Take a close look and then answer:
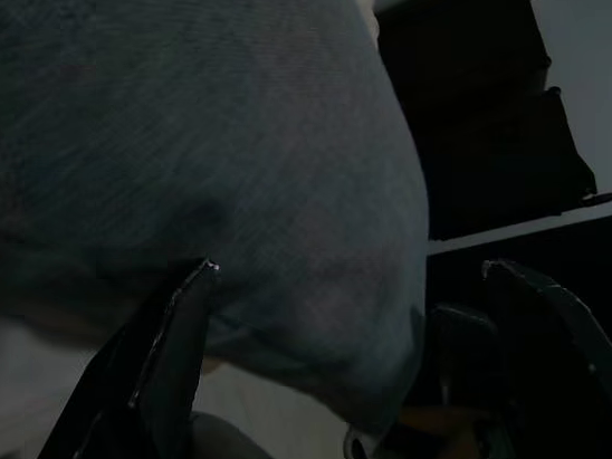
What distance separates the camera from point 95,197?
9.0 cm

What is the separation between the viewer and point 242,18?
0.098m

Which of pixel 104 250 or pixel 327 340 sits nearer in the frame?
pixel 104 250

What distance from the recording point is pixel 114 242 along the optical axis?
99 mm

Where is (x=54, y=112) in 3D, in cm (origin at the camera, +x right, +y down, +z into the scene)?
(-4.3, -2.0, 7.9)

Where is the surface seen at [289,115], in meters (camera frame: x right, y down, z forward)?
(-0.004, -0.028, 0.111)

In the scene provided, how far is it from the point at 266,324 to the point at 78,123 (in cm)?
8.1

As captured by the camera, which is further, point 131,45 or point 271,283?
point 271,283

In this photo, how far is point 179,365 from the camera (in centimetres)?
8.6

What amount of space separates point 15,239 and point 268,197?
0.054 metres

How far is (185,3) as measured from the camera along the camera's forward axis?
3.49 inches

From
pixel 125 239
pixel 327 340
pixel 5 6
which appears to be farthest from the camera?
pixel 327 340

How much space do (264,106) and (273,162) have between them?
0.013 meters

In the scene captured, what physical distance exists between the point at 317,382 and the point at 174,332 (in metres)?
0.119

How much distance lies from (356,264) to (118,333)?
0.089 meters

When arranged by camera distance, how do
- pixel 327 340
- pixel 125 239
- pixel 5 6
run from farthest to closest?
pixel 327 340, pixel 125 239, pixel 5 6

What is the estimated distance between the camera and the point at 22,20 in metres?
0.074

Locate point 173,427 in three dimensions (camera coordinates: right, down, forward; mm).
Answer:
(-24, 35, 82)

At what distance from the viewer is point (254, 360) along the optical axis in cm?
16.1

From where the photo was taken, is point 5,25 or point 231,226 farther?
point 231,226

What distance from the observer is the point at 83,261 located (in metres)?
0.101

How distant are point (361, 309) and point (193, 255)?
0.262ft

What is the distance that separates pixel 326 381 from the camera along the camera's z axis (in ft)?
0.620
